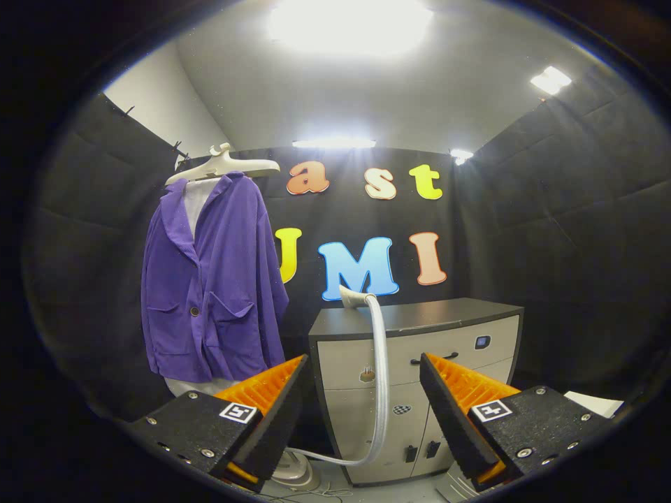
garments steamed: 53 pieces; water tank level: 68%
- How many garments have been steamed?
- 53 pieces have been steamed.
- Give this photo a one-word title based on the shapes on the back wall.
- Letters
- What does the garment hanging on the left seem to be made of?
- Some kind of fabric
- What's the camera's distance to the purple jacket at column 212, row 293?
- around 42.0 centimetres
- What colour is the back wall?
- The back wall is black.
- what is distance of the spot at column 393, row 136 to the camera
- around 269.6 centimetres
